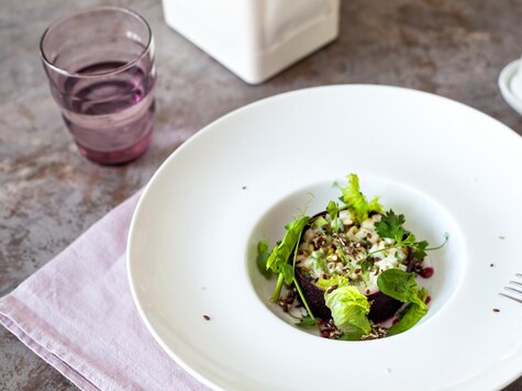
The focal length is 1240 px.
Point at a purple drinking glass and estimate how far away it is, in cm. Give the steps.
Location: (103, 81)
Opposite edges: (88, 10), (120, 163)
Apparent span = sqrt((120 - 88)^2 + (163 - 10)^2) = 156 px
Real span: about 10.4 cm
Depth = focal length * real span / apparent span = 1240 * 10.4 / 156 = 82.7 cm
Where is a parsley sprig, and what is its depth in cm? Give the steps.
Location: (402, 235)
Opposite edges: (375, 223), (439, 248)
Apparent span = sqrt((439 - 375)^2 + (248 - 223)^2) = 69 px
Real span: about 4.1 cm
Depth = focal length * real span / apparent span = 1240 * 4.1 / 69 = 73.7 cm
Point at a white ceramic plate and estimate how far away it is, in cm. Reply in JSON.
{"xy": [408, 181], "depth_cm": 77.3}
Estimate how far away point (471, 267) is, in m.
0.723
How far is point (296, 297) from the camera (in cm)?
74.5
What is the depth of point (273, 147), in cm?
78.2
